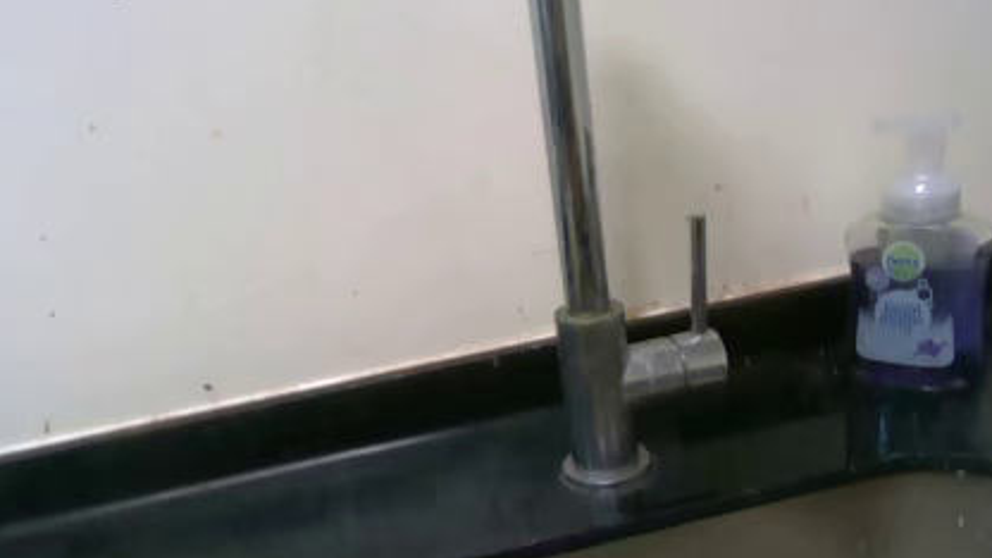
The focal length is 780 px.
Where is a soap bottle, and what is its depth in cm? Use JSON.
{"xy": [919, 244], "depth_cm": 48.4}
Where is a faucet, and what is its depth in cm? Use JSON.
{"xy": [616, 373], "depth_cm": 42.3}
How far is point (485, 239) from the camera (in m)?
0.495
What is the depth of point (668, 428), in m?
0.488
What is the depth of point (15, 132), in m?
0.422
